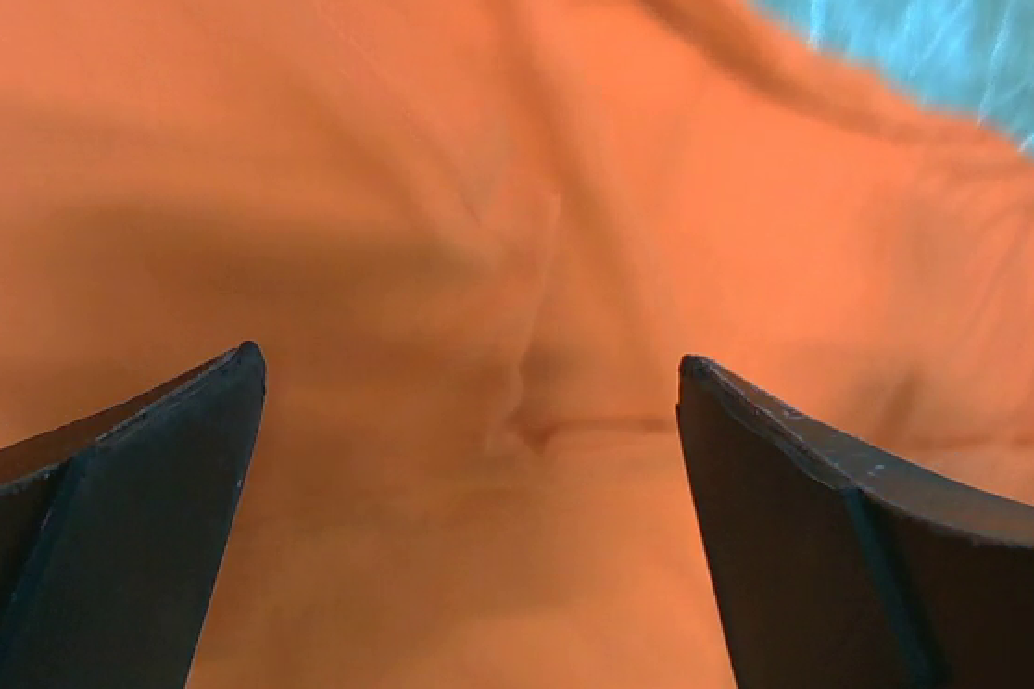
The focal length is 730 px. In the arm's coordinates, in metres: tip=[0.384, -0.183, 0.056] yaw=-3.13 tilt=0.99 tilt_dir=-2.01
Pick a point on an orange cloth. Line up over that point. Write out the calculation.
Orange cloth: at (401, 110)
Spot straight below the gripper: (378, 346)
Gap right in the picture ≈ 0.005 m
Gap up in the picture ≈ 0.061 m
Picture right, in the arm's axes = (cos(yaw), sin(yaw)) = (cos(-3.13), sin(-3.13)) = (-1.000, -0.012)
Picture up, in the arm's axes = (-sin(yaw), cos(yaw)) = (0.012, -1.000)
Move = gap right · picture right + gap up · picture up = 0.005 · (-1.000, -0.012) + 0.061 · (0.012, -1.000) = (-0.004, -0.061) m
Goal = tip + move = (0.384, -0.183) + (-0.004, -0.061) = (0.380, -0.244) m
Length of the move = √((-0.004)² + (-0.061)²) = 0.061 m
Lined up before the move (within 0.02 m)? 0.061 ≥ 0.02, so no
